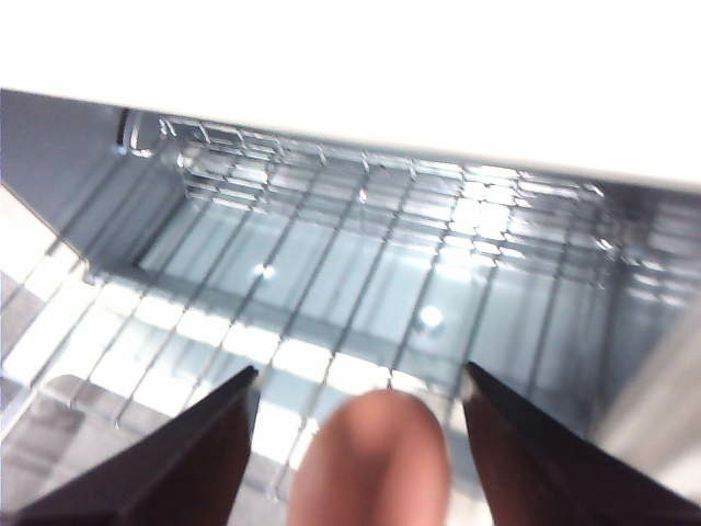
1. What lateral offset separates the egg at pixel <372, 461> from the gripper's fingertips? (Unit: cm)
0.2cm to the right
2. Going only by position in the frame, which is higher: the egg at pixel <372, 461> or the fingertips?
the fingertips
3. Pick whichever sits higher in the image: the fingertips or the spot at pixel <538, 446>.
the fingertips
